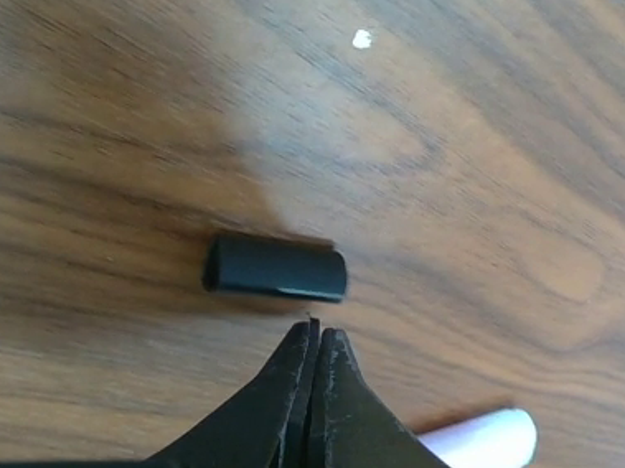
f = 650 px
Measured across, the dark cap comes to 12 mm.
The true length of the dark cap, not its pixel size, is 32 mm.
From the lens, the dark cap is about 137 mm away.
